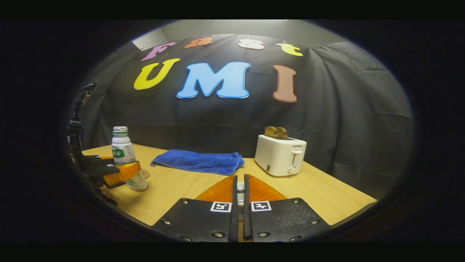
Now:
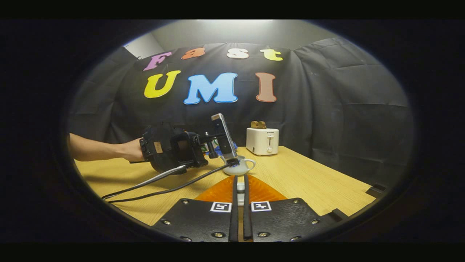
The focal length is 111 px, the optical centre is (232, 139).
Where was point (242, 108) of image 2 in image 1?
[253, 108]
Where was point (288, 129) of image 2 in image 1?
[308, 138]
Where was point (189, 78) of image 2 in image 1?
[189, 67]
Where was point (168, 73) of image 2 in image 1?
[164, 62]
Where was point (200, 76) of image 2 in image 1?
[202, 64]
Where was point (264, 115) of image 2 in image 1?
[280, 119]
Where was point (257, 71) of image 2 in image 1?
[274, 64]
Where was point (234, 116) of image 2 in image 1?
[241, 118]
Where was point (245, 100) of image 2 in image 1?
[258, 98]
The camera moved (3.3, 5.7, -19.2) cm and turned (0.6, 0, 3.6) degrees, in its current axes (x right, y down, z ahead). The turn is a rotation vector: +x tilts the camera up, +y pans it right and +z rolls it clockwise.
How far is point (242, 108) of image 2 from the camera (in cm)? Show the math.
Match in image 1: (253, 108)
Lens distortion: too large to triangulate
Depth by eye ≈ 69.9 cm
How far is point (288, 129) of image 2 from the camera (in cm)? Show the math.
Match in image 1: (308, 138)
Lens distortion: too large to triangulate
Depth by eye ≈ 73.7 cm
